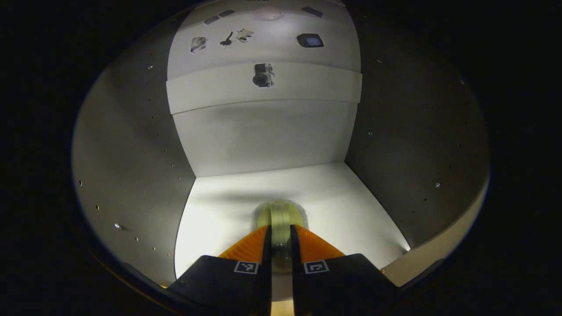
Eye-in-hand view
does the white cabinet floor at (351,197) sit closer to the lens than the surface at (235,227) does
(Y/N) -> N
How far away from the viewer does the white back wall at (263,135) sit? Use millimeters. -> Approximately 256 millimeters
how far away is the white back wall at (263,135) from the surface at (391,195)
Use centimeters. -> Approximately 26.8 centimeters
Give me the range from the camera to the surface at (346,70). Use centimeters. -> Approximately 19.2 centimeters
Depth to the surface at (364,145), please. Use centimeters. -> Approximately 25.6 centimeters
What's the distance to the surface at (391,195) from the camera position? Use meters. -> Approximately 0.181 meters
